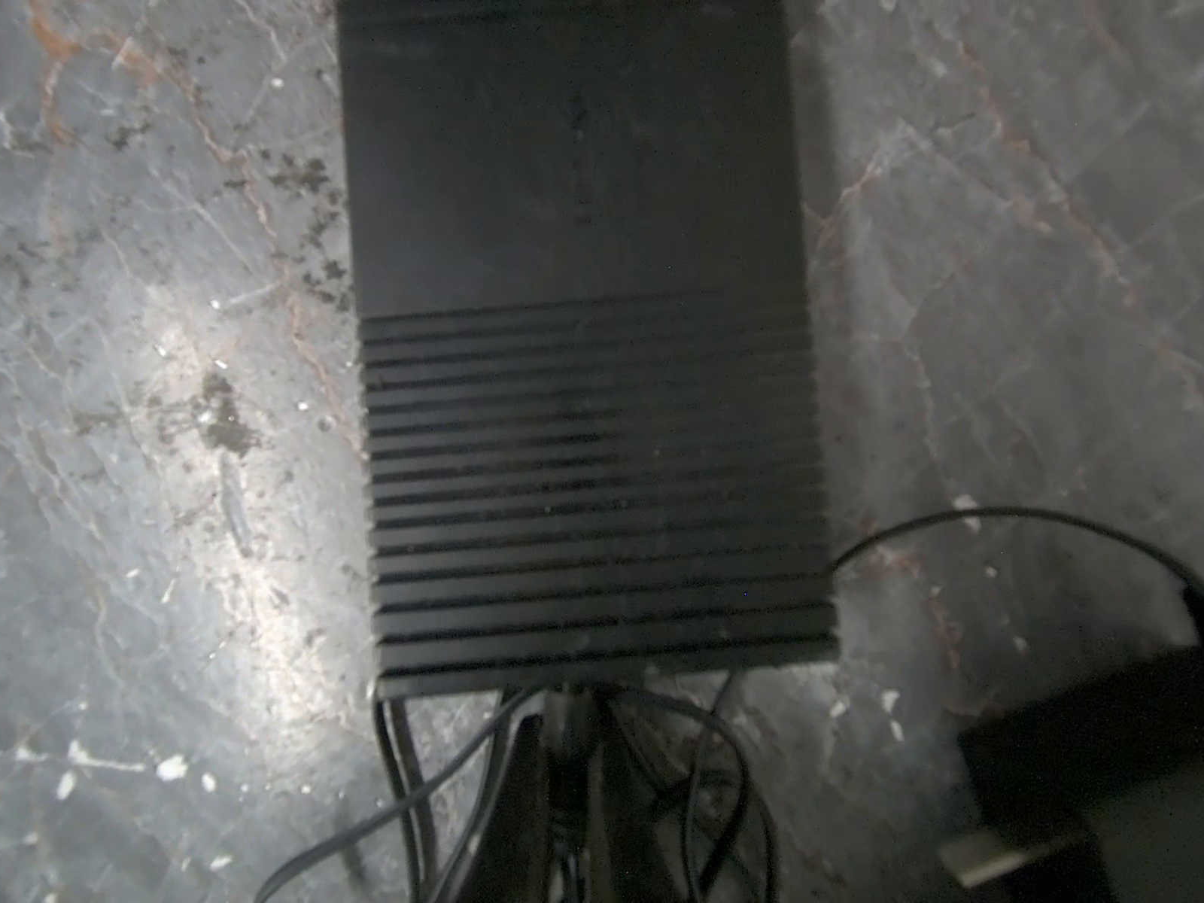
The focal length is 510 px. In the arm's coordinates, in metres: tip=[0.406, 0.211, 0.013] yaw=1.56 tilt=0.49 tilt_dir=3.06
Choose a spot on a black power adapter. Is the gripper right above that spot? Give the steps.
Black power adapter: at (1131, 782)
Going straight down, the gripper lands at: (567, 741)
Offset right in the picture ≈ 0.085 m
Offset up in the picture ≈ 0.003 m
Picture right, in the arm's axes = (cos(yaw), sin(yaw)) = (cos(1.56), sin(1.56)) = (0.011, 1.000)
Picture up, in the arm's axes = (-sin(yaw), cos(yaw)) = (-1.000, 0.011)
Move = offset right × picture right + offset up × picture up = 0.085 × (0.011, 1.000) + 0.003 × (-1.000, 0.011) = (-0.002, 0.085) m
Goal = tip + move = (0.406, 0.211) + (-0.002, 0.085) = (0.404, 0.296) m
Length of the move = √((-0.002)² + 0.085²) = 0.085 m
Lined up (within 0.02 m)? 0.085 ≥ 0.02, so no
